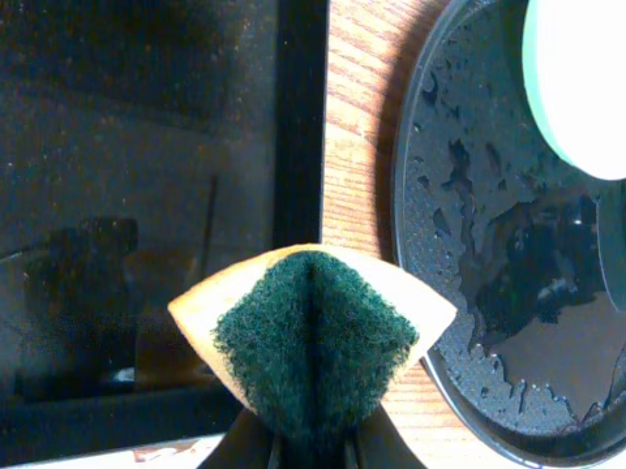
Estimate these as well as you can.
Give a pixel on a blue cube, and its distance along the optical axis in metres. Blue cube not visible
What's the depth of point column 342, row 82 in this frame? About 0.232 m
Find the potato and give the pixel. Not in this picture
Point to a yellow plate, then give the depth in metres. No yellow plate in view
